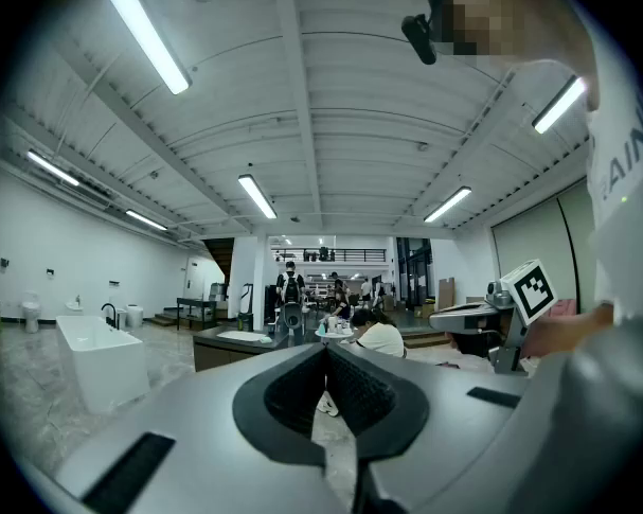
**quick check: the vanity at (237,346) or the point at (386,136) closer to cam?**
the vanity at (237,346)

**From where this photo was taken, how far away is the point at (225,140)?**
about 5.0 ft

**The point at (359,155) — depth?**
about 6.0 ft

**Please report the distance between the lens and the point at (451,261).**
about 12.7 ft

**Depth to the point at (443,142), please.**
about 4.6 ft

